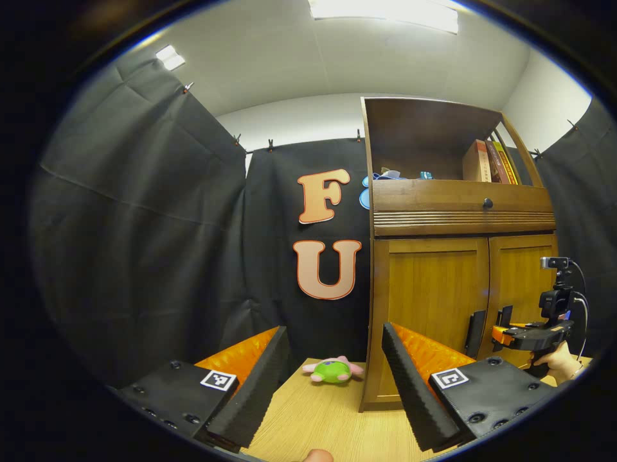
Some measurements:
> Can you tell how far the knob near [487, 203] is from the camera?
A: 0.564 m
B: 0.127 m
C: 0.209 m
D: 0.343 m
D
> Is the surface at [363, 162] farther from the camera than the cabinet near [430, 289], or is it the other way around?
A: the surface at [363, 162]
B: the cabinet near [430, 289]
A
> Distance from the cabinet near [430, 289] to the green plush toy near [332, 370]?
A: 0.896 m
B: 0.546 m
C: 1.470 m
B
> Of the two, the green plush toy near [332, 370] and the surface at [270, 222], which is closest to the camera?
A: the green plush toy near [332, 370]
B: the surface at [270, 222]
A
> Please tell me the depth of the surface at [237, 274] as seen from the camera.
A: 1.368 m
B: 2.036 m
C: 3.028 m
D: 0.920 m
D
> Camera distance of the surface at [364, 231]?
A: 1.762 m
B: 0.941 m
B
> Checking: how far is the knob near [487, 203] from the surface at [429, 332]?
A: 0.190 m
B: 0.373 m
B
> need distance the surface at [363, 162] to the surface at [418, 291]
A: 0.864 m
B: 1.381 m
A
